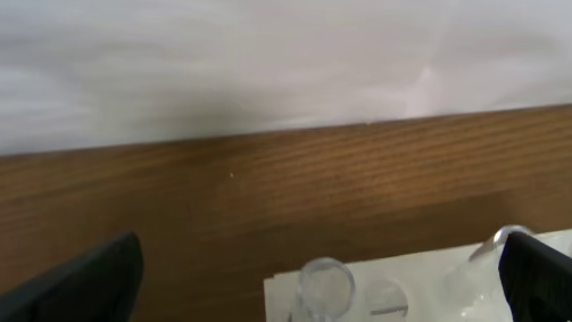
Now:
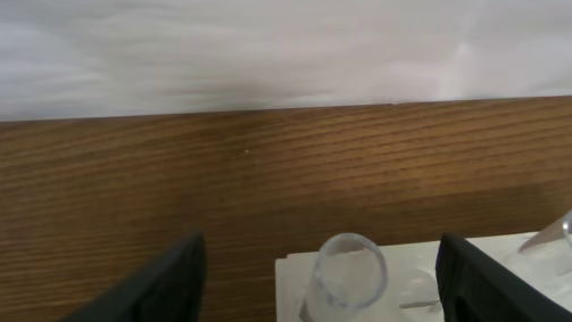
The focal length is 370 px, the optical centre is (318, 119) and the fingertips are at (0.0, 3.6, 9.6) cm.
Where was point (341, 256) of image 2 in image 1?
[320, 274]
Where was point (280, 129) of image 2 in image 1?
[262, 152]
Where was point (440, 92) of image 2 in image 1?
[409, 111]
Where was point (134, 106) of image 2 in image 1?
[122, 136]
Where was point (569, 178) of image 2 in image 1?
[526, 185]
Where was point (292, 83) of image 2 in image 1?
[272, 109]
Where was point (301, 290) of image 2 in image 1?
[287, 306]
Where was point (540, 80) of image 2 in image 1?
[496, 96]
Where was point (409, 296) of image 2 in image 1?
[381, 303]
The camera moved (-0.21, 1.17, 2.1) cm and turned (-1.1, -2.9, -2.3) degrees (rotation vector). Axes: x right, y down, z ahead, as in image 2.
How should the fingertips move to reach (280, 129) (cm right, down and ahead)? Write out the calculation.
Match in image 1: (262, 152)
Lens distortion: small
Without the rotation = (262, 152) rotated by (1.1, 2.9, 2.3) degrees = (280, 143)
Shift in y = 143 - 129 = 14 px
Pixels from centre = 143 - 119 = 24 px
Depth = (focal length * move down - pixels from centre * move ahead) / shift = (370 * 1.17 - 24 * 2.1) / 14 = (432.9 - 50.4) / 14 = 382.5 / 14 = 27.3 cm
Right of the camera = (x - centre x) * depth / focal length = (280 - 318) * 27.3 / 370 = -2.8 cm
Down from the camera = (y - centre y) * depth / focal length = (129 - 119) * 27.3 / 370 = 0.7 cm
From the fingertips = (right, down, depth) - fingertips = (-2.8, 0.7, 27.3) - (0.0, 3.6, 9.6) = (-2.8, -2.9, 17.7) cm
Is that point where the fingertips would close? no
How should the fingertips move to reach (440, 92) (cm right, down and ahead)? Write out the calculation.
Match in image 1: (409, 111)
Lens distortion: small
Without the rotation = (409, 111) rotated by (1.1, 2.9, 2.3) degrees = (430, 108)
Shift in y = 108 - 92 = 16 px
Pixels from centre = 108 - 119 = -11 px
Depth = (focal length * move down - pixels from centre * move ahead) / shift = (370 * 1.17 - (-11) * 2.1) / 16 = (432.9 - (-23.1)) / 16 = 456 / 16 = 28.5 cm
Right of the camera = (x - centre x) * depth / focal length = (440 - 318) * 28.5 / 370 = 9.4 cm
Down from the camera = (y - centre y) * depth / focal length = (92 - 119) * 28.5 / 370 = -2.1 cm
From the fingertips = (right, down, depth) - fingertips = (9.4, -2.1, 28.5) - (0.0, 3.6, 9.6) = (9.4, -5.7, 18.9) cm
Is that point where the fingertips would close? no
